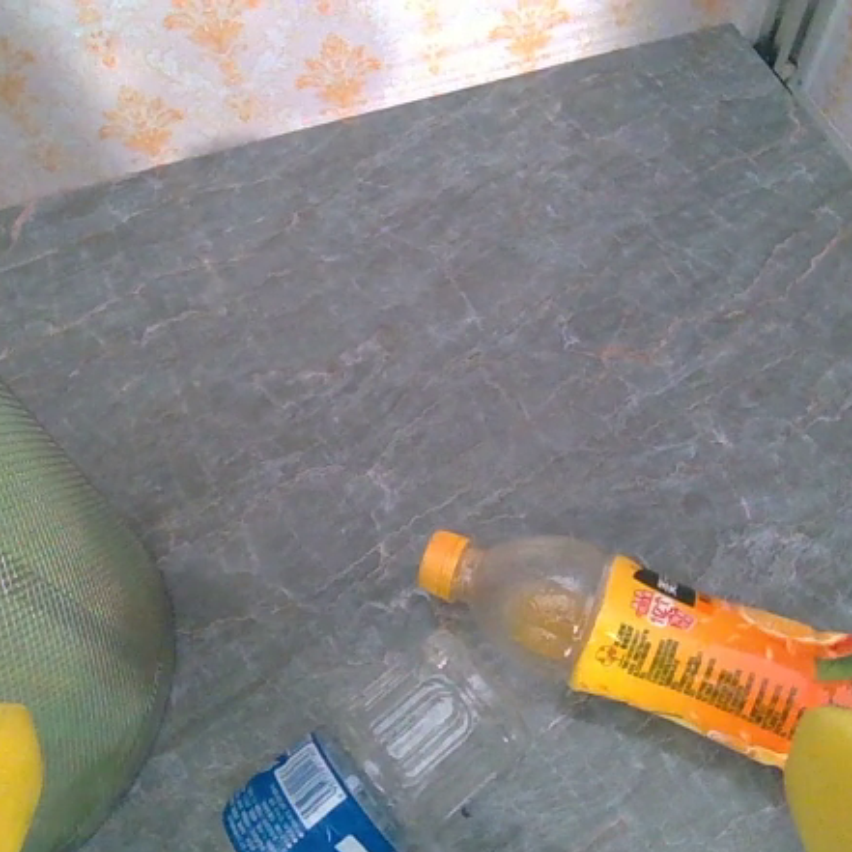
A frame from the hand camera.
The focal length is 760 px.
<question>Sweeping your gaze down the frame from its upper edge, which would you notice first, the orange-capped juice bottle near 694,657 or the blue-labelled bottle near 308,822?
A: the blue-labelled bottle
B: the orange-capped juice bottle</question>
<answer>B</answer>
<question>Which side of the frame, right or left, is free of the orange-capped juice bottle near 694,657?
A: left
B: right</question>
<answer>A</answer>
<question>Reading the image from its right edge, does the blue-labelled bottle near 308,822 come later than the orange-capped juice bottle near 694,657?
A: no
B: yes</question>
<answer>B</answer>
